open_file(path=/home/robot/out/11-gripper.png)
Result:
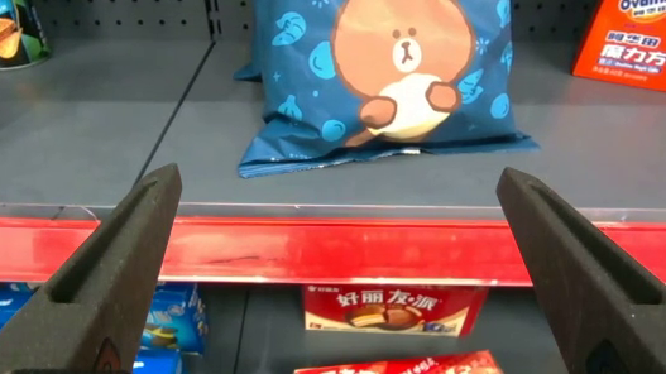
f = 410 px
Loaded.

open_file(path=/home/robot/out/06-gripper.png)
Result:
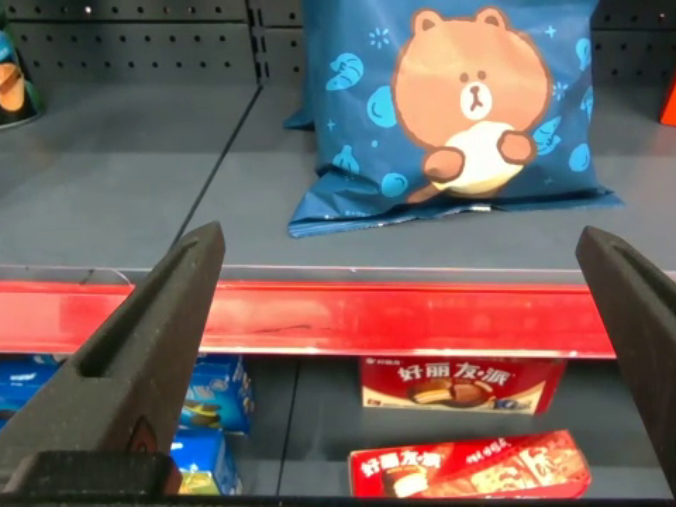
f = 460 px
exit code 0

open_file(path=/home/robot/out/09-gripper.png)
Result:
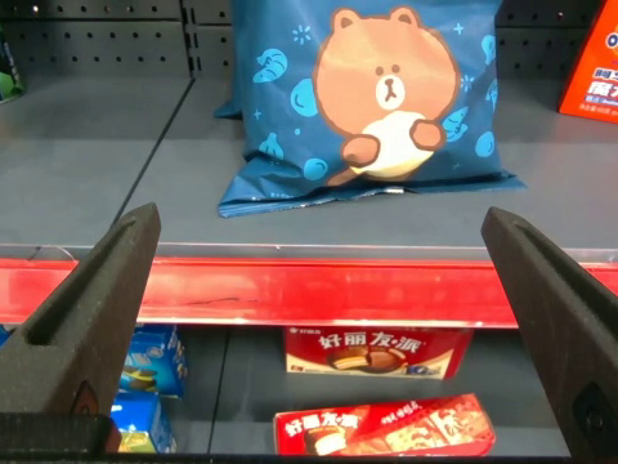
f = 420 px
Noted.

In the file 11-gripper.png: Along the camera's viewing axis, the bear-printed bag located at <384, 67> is 27 centimeters out.
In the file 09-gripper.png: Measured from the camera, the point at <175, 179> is 32 centimeters away.
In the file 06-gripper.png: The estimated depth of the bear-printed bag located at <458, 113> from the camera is 26 centimeters.
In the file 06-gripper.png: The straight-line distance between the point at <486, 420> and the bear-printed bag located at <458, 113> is 49 centimeters.
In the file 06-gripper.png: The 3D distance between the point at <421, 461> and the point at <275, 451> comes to 21 centimeters.
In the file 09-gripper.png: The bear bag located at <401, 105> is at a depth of 27 centimeters.
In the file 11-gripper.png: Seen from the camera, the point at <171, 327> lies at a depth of 56 centimeters.
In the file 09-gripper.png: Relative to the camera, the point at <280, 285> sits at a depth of 25 centimeters.
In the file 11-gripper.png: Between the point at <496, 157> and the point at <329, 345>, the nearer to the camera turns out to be the point at <496, 157>.
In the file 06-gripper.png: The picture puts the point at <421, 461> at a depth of 49 centimeters.
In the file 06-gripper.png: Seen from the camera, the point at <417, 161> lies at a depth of 27 centimeters.
